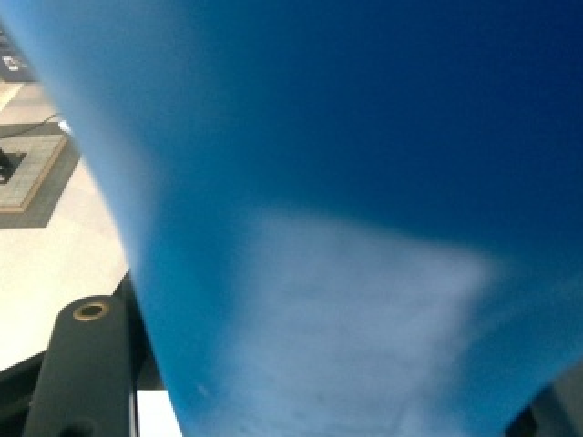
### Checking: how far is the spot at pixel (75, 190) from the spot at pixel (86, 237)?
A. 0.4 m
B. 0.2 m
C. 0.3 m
C. 0.3 m

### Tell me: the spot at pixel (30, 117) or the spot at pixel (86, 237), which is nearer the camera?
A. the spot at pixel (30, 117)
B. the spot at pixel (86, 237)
B. the spot at pixel (86, 237)

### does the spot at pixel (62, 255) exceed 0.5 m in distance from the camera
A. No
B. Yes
B. Yes

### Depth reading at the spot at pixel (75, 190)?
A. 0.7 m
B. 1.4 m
B. 1.4 m

